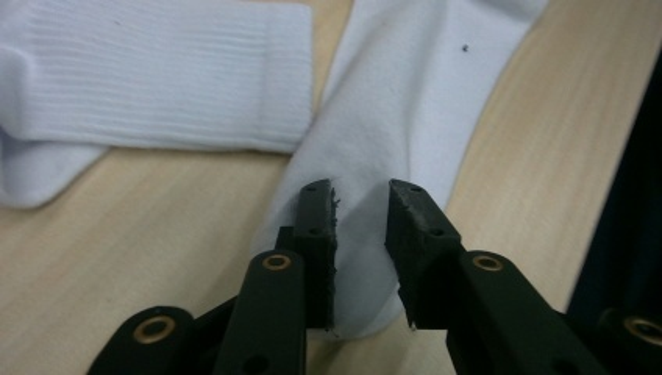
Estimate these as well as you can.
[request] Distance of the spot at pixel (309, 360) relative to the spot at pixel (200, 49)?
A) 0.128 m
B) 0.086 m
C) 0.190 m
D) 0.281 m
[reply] A
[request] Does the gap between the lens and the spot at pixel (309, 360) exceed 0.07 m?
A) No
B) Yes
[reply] B
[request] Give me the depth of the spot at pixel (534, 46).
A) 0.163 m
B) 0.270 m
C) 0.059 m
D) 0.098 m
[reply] A
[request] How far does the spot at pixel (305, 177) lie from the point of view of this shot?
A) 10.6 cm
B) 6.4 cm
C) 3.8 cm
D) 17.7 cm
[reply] A
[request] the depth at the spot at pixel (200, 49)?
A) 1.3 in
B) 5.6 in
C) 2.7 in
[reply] B
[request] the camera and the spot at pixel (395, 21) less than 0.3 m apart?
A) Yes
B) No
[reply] A
